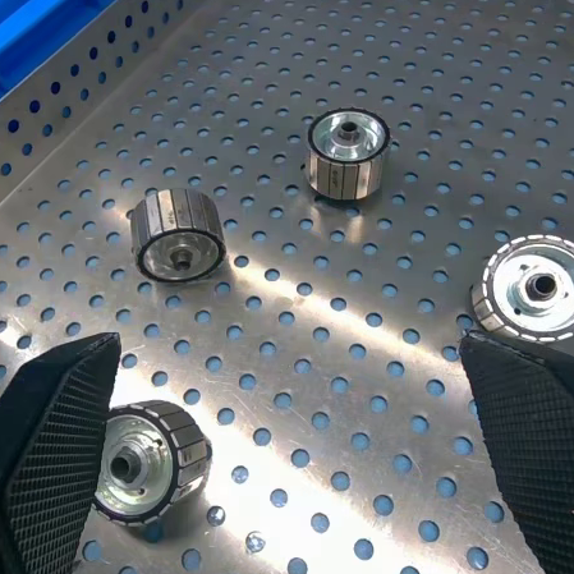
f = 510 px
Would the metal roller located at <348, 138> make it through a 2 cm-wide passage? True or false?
False.

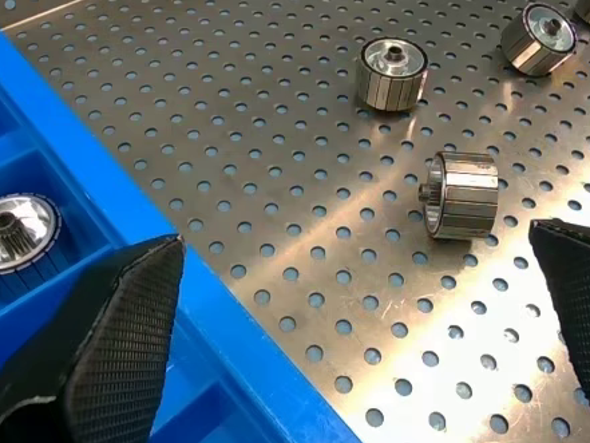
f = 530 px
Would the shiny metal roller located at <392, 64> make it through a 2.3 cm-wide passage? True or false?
False.

